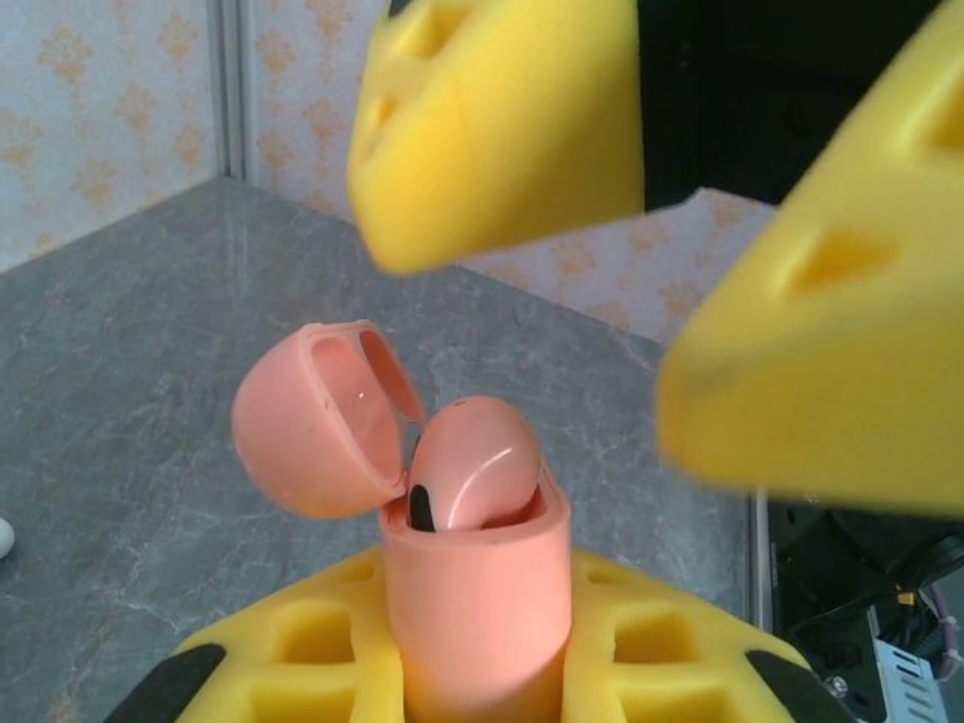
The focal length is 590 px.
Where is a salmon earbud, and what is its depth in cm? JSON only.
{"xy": [473, 475], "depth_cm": 6.4}
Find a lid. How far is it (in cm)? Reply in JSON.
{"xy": [326, 413], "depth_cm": 5.5}
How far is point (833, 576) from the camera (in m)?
0.425
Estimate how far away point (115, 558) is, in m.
0.369
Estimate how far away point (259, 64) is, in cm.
73.1
